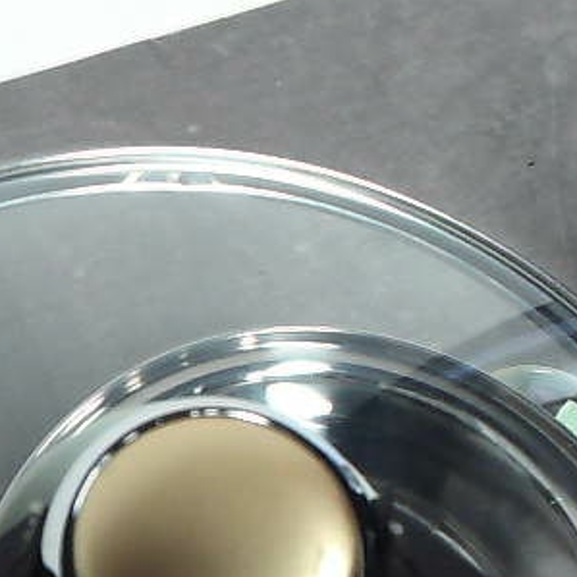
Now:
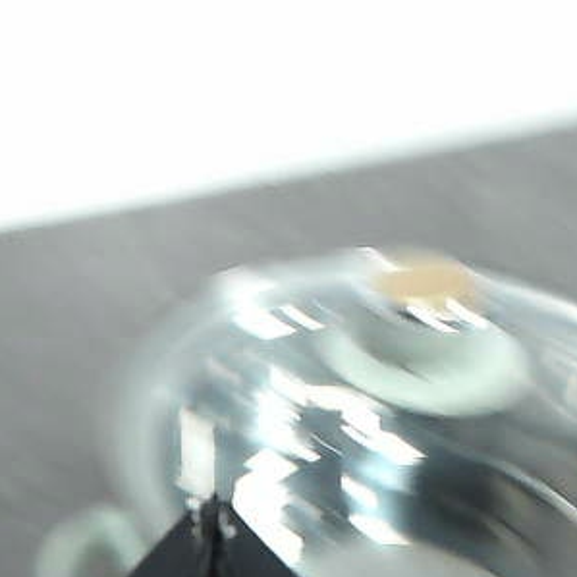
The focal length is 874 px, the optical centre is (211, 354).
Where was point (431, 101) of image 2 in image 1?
out of view
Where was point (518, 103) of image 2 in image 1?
out of view
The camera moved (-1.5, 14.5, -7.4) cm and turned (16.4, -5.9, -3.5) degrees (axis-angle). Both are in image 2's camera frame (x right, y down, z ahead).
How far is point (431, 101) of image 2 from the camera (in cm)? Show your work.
Same point in image 1: out of view, so can't triangulate
Depth by eye: about 95.1 cm
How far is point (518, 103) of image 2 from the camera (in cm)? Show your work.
Same point in image 1: out of view, so can't triangulate
Depth by eye: about 99.6 cm
